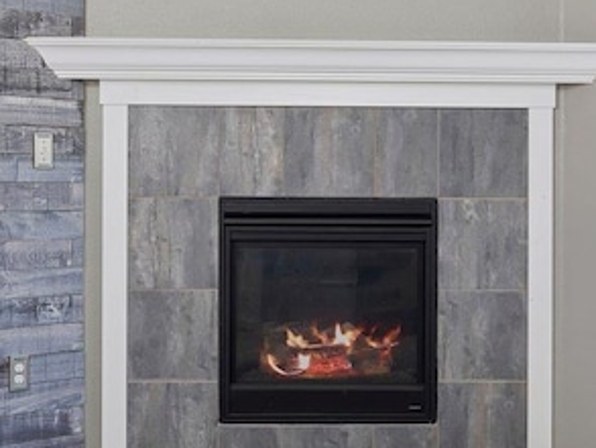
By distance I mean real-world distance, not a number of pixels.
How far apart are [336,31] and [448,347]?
48.1 inches

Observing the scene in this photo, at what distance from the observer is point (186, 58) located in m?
4.13

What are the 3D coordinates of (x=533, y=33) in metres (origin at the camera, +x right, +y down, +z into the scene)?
(0.87, -0.70, 4.32)

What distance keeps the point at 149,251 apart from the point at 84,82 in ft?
2.16

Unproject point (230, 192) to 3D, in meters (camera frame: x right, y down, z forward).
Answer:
(-0.24, -0.11, 4.26)

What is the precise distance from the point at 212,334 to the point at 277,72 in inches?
38.2

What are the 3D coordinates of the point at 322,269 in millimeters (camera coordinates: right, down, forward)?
(89, 166, 4305)

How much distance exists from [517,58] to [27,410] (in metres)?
2.12

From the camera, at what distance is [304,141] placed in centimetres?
424

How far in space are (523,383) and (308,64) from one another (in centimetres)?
139

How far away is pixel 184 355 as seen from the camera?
4.29m

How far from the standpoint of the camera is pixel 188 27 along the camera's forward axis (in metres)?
4.33

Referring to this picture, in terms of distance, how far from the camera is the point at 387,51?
4.10m

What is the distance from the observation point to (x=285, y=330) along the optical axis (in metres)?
4.32

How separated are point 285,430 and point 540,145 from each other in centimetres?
138

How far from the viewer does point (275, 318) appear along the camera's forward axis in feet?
14.2

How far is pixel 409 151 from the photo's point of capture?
4.24 m

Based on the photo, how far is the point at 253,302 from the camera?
14.1 ft
